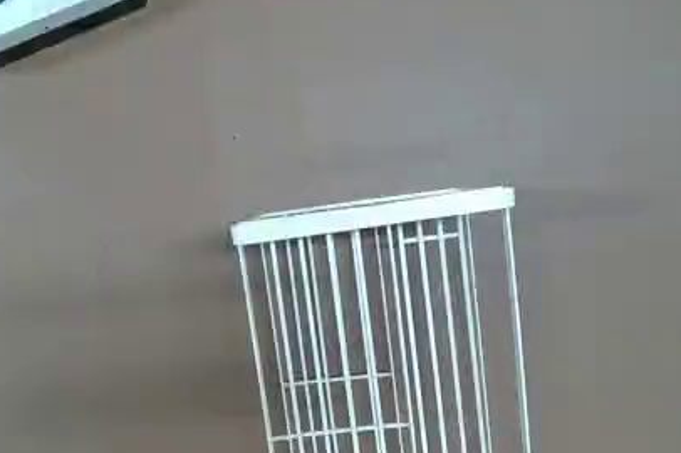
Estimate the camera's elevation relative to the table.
The camera is at 58.0cm.
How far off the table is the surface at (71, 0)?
It's 6.1cm up.
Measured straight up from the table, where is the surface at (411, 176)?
Its height is 0.0cm.
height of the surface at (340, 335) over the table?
It's 1.5cm up.
